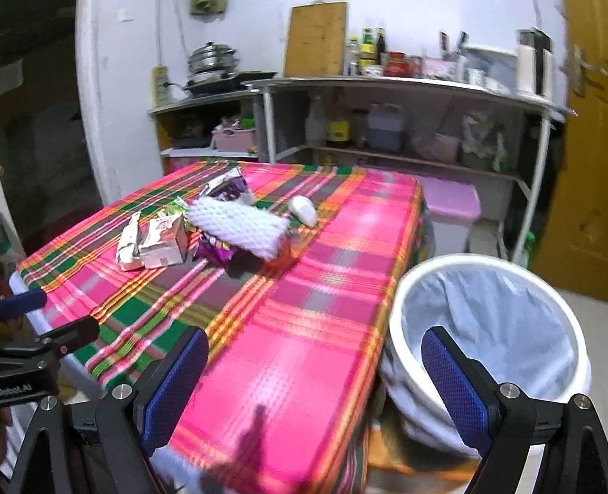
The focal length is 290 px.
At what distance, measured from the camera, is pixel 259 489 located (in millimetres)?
122

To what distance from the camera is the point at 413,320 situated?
0.348 metres

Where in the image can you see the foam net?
(238, 226)

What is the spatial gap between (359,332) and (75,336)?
21.2cm

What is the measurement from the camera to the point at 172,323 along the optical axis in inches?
9.60

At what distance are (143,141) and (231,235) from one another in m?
1.412

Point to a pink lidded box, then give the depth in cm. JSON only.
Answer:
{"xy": [452, 204], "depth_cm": 88.4}

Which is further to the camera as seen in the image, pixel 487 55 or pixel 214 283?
pixel 487 55

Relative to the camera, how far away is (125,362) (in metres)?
0.201

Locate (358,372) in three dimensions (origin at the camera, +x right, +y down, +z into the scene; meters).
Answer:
(0.039, 0.091, 0.195)

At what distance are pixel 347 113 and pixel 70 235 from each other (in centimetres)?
119.0

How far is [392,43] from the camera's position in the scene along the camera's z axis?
1058 mm

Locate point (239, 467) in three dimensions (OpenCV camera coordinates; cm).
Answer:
(-4.0, 13.1, 13.5)

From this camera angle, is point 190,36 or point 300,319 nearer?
point 300,319

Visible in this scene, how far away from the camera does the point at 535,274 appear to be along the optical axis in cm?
92.1

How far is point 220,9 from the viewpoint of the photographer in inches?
50.06

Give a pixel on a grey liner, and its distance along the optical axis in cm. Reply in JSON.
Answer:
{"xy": [490, 337], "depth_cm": 34.1}

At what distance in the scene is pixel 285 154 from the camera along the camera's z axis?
1239 millimetres

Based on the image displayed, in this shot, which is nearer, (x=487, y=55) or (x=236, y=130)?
(x=487, y=55)

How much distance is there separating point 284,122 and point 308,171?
696mm
